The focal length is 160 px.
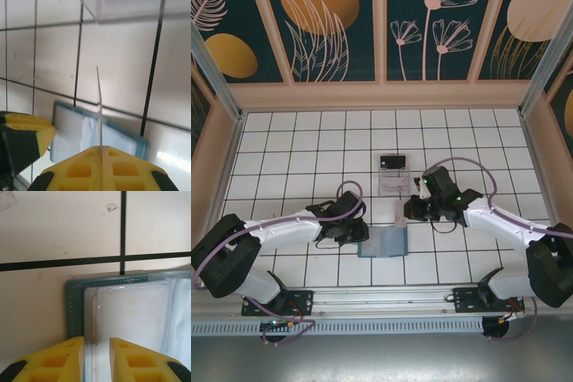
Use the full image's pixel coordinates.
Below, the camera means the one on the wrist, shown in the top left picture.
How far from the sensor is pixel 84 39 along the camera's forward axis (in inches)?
7.88

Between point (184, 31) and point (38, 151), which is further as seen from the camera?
point (38, 151)

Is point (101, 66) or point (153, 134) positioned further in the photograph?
point (101, 66)

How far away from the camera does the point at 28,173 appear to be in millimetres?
318

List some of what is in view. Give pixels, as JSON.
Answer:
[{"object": "thin pale card", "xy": [99, 103]}]

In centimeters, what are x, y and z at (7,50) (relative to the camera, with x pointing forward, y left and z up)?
(32.0, 17.9, 9.1)

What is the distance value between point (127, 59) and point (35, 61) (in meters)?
0.169

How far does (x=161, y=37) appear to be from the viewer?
0.146 meters

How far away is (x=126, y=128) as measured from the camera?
0.176 metres

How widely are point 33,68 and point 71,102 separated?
103mm

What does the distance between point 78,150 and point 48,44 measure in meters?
0.163

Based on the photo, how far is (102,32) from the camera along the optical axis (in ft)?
0.603

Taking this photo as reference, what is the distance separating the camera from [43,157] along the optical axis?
28.0 centimetres

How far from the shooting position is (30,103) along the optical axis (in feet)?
0.943

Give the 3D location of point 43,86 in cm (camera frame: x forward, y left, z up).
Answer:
(26.0, 8.6, 1.4)

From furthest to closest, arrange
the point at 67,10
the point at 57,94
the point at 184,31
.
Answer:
the point at 57,94 > the point at 67,10 > the point at 184,31

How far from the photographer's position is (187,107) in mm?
138

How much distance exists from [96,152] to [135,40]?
125 millimetres
